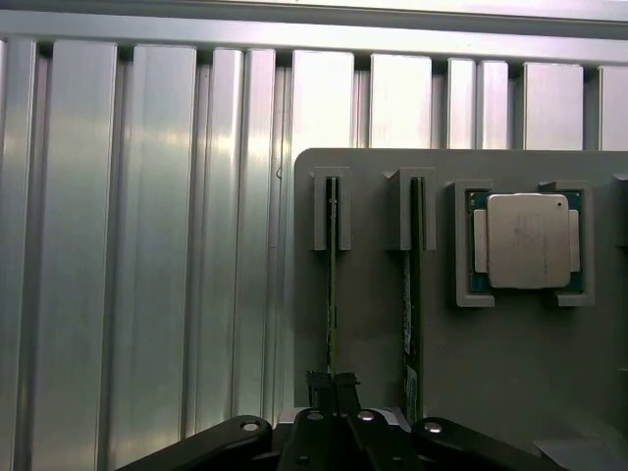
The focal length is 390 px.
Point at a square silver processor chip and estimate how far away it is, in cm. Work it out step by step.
Location: (529, 241)
Edges: (527, 193), (529, 288)
Apparent size = √((529 − 527)² + (288 − 193)²) = 95 px
Actual size ≈ 4.3 cm
Distance = focal length × actual size / apparent size = 390 × 4.3 / 95 = 17.7 cm
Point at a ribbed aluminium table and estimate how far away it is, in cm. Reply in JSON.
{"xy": [147, 255], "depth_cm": 18.9}
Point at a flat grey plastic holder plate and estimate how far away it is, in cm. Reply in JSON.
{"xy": [374, 325], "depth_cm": 18.2}
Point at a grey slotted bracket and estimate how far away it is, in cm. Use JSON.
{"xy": [331, 211], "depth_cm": 16.6}
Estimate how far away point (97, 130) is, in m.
0.190
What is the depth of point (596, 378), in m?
0.186
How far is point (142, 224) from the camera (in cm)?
18.9
